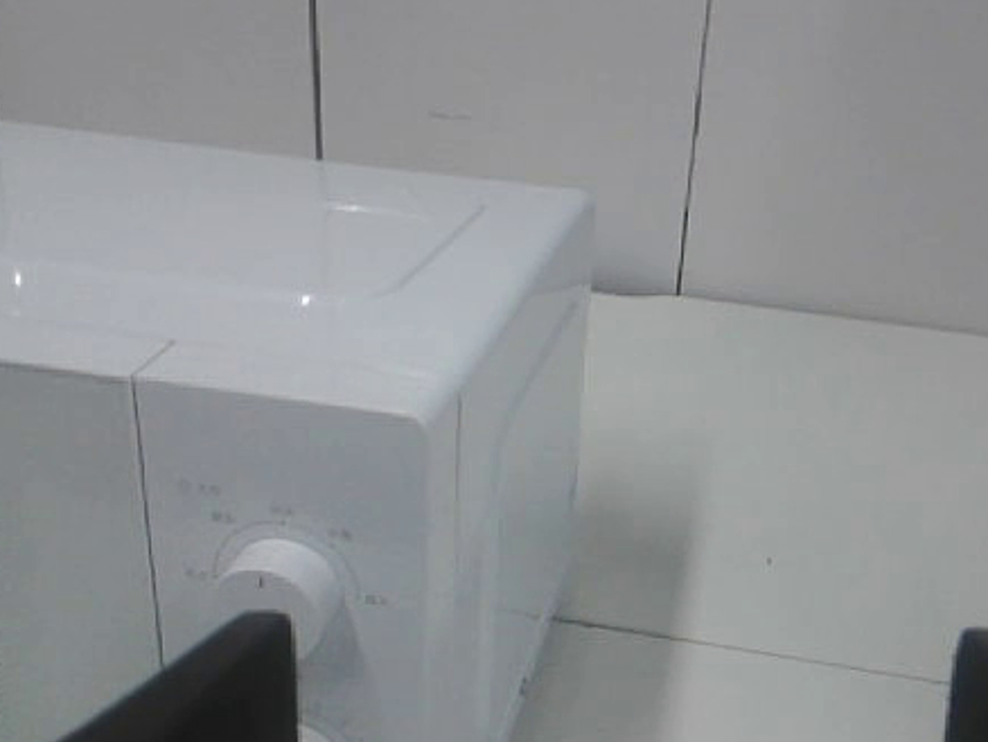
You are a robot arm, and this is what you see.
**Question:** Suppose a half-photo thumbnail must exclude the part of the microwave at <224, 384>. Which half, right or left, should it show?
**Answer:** Right.

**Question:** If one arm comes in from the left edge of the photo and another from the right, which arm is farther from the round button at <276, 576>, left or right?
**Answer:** Right.

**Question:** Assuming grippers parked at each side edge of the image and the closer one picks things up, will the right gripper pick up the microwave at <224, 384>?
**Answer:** No.

